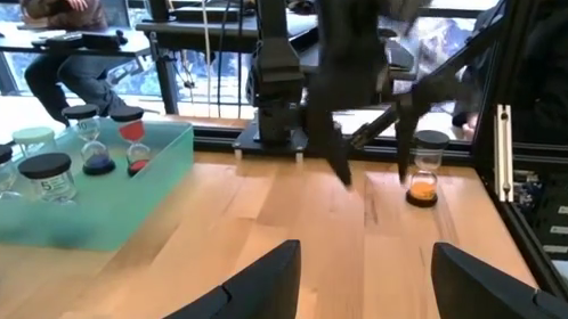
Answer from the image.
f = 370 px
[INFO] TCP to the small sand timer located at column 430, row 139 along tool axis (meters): 0.385
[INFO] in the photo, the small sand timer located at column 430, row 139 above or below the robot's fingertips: above
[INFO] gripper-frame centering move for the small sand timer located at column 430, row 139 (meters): right by 0.120, down by 0.044
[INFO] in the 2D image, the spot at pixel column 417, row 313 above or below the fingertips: below
